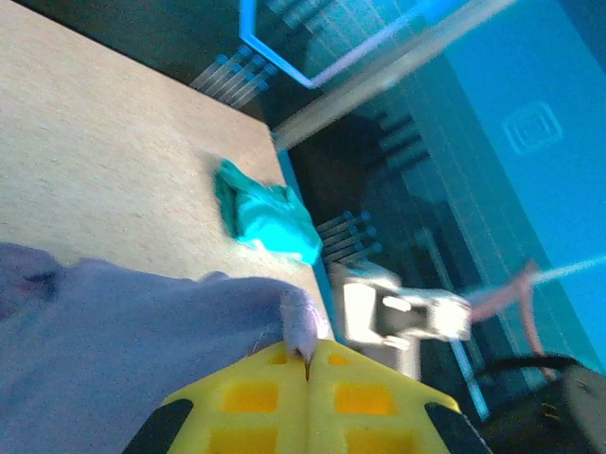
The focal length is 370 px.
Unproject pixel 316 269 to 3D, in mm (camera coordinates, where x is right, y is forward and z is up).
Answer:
(30, 809, -93)

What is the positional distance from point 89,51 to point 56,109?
0.134m

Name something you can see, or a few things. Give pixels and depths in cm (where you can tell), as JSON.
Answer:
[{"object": "t-shirt", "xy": [142, 322]}, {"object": "teal-green garment", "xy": [265, 218], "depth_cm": 60.7}]

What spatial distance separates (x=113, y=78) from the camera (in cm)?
53.9

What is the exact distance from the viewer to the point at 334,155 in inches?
33.69

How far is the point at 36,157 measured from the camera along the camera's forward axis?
1.314ft

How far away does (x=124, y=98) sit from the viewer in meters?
0.542

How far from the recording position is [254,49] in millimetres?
655

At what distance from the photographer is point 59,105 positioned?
449 millimetres

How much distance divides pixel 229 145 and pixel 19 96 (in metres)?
0.353

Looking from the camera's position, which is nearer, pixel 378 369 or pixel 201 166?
pixel 378 369

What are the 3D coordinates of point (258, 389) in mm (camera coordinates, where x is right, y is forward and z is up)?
(-9, 71, -31)

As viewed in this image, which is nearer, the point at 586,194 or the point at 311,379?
the point at 311,379

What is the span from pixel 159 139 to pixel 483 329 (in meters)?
0.636

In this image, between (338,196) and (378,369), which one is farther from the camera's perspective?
(338,196)

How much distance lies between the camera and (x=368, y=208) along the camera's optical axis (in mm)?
797

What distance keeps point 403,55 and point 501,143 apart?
26.8 cm

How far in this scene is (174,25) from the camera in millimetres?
560
